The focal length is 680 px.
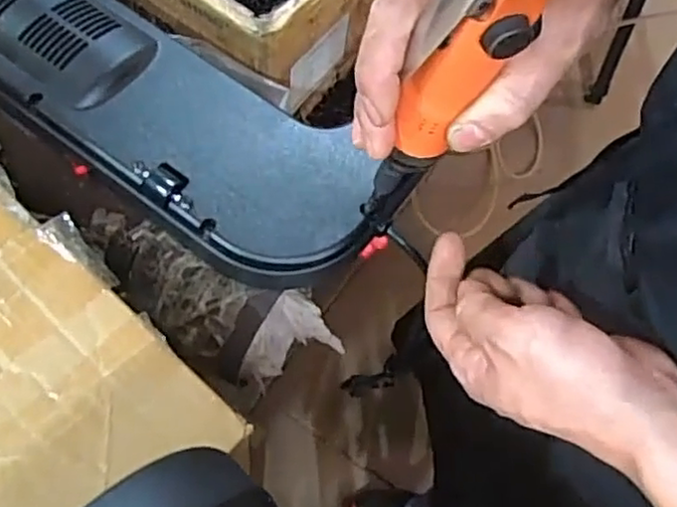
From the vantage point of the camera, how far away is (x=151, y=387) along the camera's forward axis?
0.358 metres

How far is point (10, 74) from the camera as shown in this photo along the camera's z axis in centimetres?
47.0

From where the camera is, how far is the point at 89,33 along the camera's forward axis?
48.5cm

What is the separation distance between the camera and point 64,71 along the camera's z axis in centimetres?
47.1

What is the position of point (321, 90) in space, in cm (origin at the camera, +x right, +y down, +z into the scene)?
(-2.0, -18.3, 74.8)

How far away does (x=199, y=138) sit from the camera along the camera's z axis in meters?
0.467

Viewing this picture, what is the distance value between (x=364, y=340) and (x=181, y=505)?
42.51 inches

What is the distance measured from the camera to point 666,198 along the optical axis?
34.2cm

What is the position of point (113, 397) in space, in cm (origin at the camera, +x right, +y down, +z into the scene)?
(-11.9, 7.5, 35.4)

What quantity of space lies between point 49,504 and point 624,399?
0.920ft

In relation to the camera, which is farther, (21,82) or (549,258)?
(549,258)

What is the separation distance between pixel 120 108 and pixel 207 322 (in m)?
0.163

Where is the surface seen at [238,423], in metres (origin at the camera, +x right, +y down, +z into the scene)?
(-0.054, 0.090, 0.361)

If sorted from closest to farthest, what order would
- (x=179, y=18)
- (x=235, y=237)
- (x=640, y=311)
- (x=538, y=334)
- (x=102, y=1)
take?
1. (x=538, y=334)
2. (x=640, y=311)
3. (x=235, y=237)
4. (x=102, y=1)
5. (x=179, y=18)

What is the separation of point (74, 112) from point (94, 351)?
19.1 cm

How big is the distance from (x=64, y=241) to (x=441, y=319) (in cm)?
22.4

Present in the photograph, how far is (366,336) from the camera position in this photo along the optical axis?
1.321m

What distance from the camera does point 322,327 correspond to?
1.702 ft

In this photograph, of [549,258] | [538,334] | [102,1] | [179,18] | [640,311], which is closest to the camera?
[538,334]

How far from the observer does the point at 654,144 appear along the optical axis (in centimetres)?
36.1

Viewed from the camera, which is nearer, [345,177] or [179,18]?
[345,177]

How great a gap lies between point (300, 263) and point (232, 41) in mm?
272

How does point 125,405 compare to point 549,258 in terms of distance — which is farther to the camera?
point 549,258
